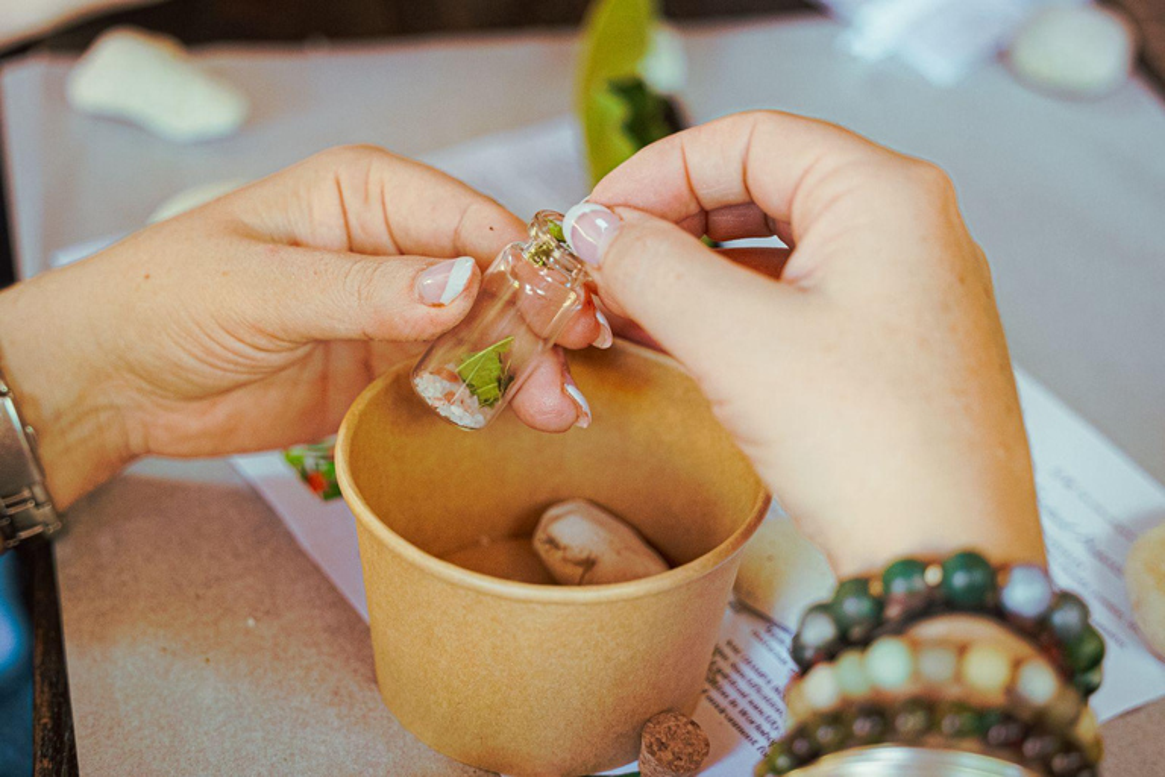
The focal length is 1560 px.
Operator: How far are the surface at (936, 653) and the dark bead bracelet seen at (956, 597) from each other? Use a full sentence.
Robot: The direct distance between the surface at (936, 653) and the dark bead bracelet seen at (956, 597) works out to 13 mm.
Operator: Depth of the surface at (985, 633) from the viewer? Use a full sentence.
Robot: The depth of the surface at (985, 633) is 338 mm.
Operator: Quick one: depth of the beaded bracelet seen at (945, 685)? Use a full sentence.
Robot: The beaded bracelet seen at (945, 685) has a depth from the camera of 330 mm.
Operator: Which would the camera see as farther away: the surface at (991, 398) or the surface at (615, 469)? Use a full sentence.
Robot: As for the surface at (991, 398) and the surface at (615, 469), the farther away is the surface at (615, 469).
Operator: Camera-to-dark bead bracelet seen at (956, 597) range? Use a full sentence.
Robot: The distance between the lens and the dark bead bracelet seen at (956, 597) is 331 mm.
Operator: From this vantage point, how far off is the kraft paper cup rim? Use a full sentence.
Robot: By my estimate, the kraft paper cup rim is 354 mm from the camera.
